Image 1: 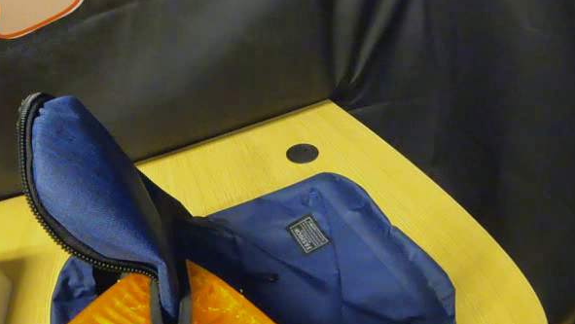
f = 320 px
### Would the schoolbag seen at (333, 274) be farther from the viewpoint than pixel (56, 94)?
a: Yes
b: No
b

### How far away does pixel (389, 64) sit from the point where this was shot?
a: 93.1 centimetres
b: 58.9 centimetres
b

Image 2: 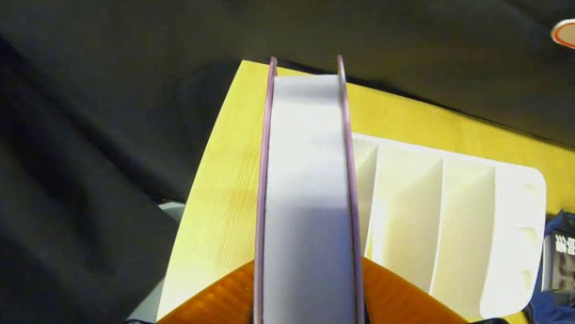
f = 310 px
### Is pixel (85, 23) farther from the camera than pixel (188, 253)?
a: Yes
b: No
b

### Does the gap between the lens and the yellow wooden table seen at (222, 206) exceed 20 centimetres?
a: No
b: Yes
b

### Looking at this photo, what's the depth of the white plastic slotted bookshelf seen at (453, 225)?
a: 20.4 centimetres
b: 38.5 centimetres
b

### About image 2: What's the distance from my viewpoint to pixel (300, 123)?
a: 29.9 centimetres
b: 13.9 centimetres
b

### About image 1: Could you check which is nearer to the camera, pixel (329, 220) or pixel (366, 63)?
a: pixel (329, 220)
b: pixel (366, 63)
a

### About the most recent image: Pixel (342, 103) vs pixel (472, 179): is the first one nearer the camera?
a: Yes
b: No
a

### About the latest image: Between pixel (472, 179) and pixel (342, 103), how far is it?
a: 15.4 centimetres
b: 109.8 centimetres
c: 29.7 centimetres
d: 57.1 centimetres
c

